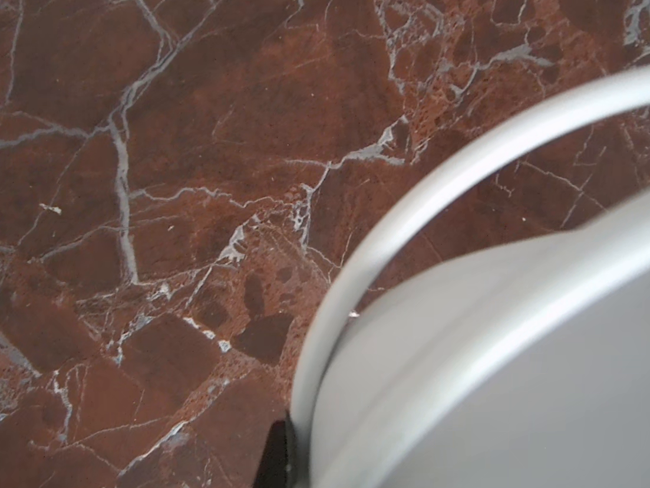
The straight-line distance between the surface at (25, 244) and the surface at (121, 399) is 91mm.
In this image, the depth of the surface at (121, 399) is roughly 203mm.
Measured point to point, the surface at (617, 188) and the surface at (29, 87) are 309mm apart.
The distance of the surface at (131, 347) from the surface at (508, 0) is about 257mm.
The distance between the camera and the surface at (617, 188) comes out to 209mm.
